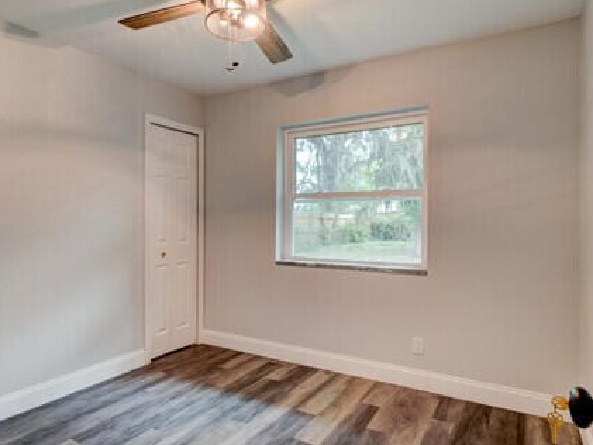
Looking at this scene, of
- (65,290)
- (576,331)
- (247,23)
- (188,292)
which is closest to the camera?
(247,23)

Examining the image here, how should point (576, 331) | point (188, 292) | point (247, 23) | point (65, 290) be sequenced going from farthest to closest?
point (188, 292), point (65, 290), point (576, 331), point (247, 23)

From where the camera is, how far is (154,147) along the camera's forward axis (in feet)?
11.0

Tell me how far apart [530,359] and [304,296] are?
1.69 metres

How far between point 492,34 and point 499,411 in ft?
8.24

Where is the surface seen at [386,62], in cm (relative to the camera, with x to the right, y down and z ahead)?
(70, -124, 288)

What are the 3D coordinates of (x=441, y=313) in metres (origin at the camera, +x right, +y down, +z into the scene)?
(1.05, 0.66, 2.66)

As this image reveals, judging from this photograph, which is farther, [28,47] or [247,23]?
[28,47]

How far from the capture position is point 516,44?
2.44 metres

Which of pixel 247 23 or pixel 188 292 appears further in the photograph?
pixel 188 292

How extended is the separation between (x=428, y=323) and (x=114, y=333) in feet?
8.14

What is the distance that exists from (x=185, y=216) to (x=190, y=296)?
813mm

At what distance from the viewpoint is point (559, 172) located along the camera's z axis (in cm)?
230

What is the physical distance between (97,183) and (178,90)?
4.06ft

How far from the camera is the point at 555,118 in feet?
7.60

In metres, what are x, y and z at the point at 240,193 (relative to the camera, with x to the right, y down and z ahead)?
(-0.55, -0.28, 3.60)

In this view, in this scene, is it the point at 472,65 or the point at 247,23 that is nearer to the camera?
the point at 247,23

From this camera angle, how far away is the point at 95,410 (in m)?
2.45

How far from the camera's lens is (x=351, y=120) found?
10.2 feet

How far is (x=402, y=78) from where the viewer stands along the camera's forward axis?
282cm

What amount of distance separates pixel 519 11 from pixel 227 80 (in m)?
2.28

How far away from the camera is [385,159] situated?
3.00 metres

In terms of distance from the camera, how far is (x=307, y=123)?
10.7 feet
